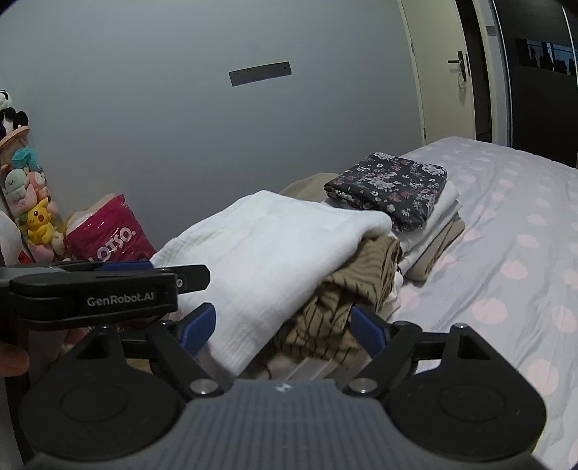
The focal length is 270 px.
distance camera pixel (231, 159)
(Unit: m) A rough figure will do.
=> 1.5 metres from the camera.
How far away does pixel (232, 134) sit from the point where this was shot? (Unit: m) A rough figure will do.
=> Roughly 1.4 metres from the viewpoint.
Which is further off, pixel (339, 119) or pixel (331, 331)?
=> That's pixel (339, 119).
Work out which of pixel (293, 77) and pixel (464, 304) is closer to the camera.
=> Pixel (464, 304) is closest.
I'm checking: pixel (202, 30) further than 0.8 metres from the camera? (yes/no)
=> Yes
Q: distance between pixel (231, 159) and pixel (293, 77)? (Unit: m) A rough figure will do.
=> Roughly 0.6 metres in a straight line.
